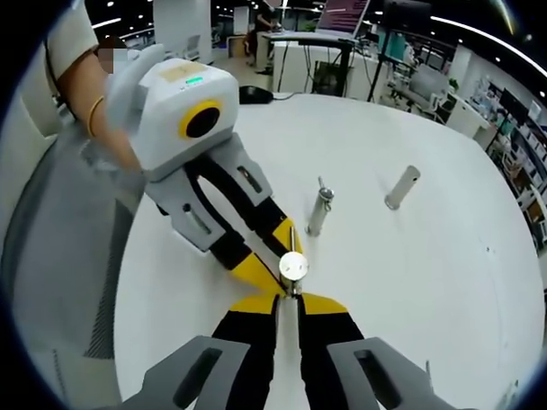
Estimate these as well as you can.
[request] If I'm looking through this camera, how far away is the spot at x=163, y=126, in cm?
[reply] 7 centimeters, roughly.
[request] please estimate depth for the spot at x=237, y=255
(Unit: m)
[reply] The spot at x=237, y=255 sits about 0.12 meters away.
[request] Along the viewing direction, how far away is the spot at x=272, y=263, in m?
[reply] About 0.18 meters.
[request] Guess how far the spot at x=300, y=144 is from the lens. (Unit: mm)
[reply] I'd estimate 298 millimeters.
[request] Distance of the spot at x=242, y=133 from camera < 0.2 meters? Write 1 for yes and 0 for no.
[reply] 0
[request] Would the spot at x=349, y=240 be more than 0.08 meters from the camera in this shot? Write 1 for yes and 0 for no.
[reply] 1
